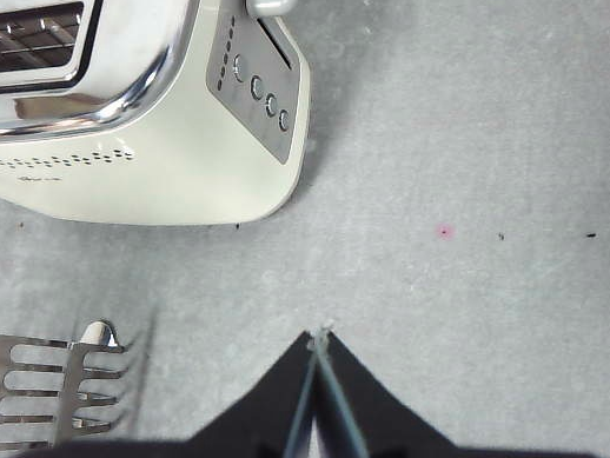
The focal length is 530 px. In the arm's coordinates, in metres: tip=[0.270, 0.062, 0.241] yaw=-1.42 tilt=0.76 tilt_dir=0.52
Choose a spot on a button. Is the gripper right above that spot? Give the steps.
Button: at (240, 68)
Going straight down, the gripper lands at: (436, 391)
Error right in the picture ≈ -0.080 m
Error up in the picture ≈ 0.164 m
Picture right, in the arm's axes = (cos(yaw), sin(yaw)) = (cos(-1.42), sin(-1.42)) = (0.150, -0.989)
Picture up, in the arm's axes = (-sin(yaw), cos(yaw)) = (0.989, 0.150)
Move = error right · picture right + error up · picture up = -0.080 · (0.150, -0.989) + 0.164 · (0.989, 0.150) = (0.150, 0.104) m
New position = tip + move = (0.270, 0.062) + (0.150, 0.104) = (0.420, 0.166) m
Length of the move = √(0.150² + 0.104²) = 0.183 m
Lined up (within 0.02 m)? 0.183 ≥ 0.02, so no
